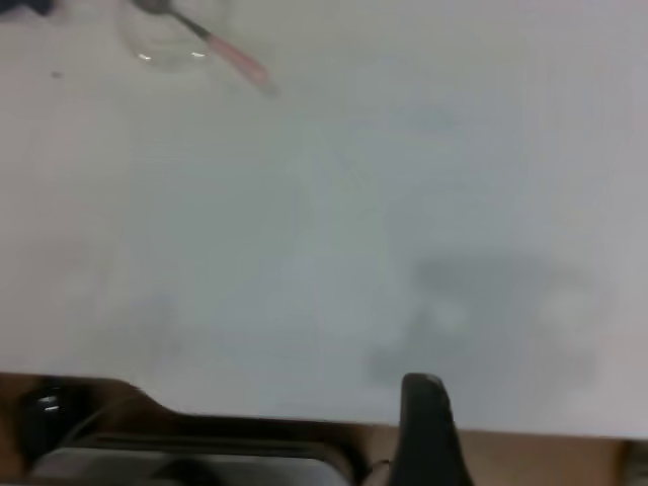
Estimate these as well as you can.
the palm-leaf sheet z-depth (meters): Not in frame
the point at (101, 134) distance to camera (meters): 0.49
depth to the point at (341, 134) (meters): 0.47
the spoon depth (meters): 0.48
